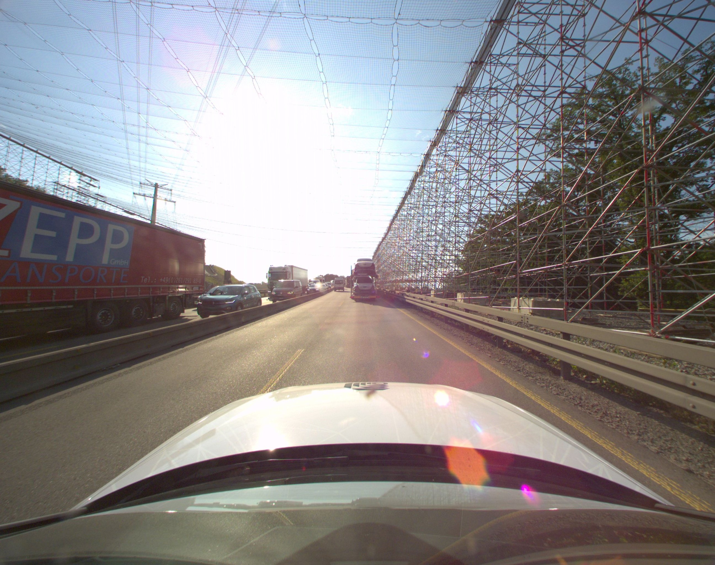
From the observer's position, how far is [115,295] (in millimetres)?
9141

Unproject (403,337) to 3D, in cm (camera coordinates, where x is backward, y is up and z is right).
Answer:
(-748, -156, 114)

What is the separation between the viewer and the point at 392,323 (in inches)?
396

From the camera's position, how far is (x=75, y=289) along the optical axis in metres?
7.85

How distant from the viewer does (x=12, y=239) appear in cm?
641

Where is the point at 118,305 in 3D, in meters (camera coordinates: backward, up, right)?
(-9.74, -0.88, -8.89)

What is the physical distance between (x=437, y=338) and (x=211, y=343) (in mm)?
5916

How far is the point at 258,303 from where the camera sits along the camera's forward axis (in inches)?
584

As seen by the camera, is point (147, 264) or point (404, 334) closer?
point (404, 334)

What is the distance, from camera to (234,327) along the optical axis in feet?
31.6

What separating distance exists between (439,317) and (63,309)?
12906 millimetres

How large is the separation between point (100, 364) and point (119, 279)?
6085 millimetres

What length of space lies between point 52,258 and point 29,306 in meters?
1.43

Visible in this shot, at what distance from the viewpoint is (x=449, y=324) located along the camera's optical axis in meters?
9.78

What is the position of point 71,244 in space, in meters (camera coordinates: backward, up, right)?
(-7.75, 1.06, -8.44)

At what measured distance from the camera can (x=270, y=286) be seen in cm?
3182

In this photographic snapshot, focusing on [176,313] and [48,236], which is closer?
[48,236]

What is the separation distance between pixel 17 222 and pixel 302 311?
10494 mm

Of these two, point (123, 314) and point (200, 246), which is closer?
point (123, 314)

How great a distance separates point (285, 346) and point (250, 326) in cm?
392

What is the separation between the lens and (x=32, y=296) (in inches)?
267

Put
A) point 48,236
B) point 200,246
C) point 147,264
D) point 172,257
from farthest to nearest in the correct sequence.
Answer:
point 200,246 > point 172,257 > point 147,264 > point 48,236

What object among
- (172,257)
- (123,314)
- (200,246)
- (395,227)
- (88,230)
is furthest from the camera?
(395,227)
